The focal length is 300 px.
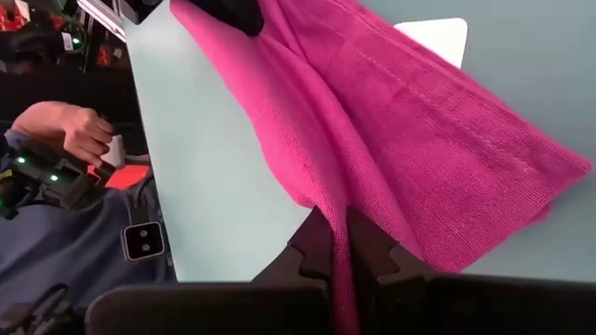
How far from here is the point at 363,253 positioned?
7.1 cm

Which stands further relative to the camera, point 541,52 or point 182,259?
point 182,259

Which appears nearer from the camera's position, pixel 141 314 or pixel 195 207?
pixel 141 314

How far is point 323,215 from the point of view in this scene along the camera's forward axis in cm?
9.4

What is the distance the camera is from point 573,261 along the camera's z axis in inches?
4.59

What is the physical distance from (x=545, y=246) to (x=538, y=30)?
0.089 meters

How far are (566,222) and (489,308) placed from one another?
0.118 metres

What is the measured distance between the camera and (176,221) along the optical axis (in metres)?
0.377

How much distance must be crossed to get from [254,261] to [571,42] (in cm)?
25.1

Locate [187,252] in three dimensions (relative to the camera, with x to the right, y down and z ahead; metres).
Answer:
(-0.138, 0.102, 0.363)

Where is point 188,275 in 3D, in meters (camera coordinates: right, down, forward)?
(-0.137, 0.130, 0.364)

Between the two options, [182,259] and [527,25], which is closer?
[527,25]

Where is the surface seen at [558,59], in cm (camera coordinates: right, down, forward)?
(10.2, -4.4, 11.8)

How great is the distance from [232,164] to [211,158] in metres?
0.036

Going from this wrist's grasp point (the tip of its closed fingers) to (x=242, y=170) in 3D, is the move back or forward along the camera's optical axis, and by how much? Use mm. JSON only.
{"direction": "forward", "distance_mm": 170}

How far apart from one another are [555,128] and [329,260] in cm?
11.5

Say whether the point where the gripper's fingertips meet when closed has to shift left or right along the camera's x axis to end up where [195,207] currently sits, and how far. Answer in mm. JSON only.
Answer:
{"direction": "left", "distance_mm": 132}

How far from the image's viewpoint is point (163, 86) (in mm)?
376

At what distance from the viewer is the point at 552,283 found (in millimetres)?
36

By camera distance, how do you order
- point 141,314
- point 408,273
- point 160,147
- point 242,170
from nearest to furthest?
point 141,314 → point 408,273 → point 242,170 → point 160,147

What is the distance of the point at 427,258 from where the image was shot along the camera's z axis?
0.456 ft

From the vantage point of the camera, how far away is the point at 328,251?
0.232 ft

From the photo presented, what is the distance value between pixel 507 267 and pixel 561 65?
0.087m

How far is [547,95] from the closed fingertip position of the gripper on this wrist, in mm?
102

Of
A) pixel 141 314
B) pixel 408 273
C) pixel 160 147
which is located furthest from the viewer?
pixel 160 147

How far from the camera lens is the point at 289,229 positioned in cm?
23.9

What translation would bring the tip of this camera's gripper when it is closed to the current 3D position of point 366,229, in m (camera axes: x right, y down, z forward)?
(0.007, -0.002, -0.026)
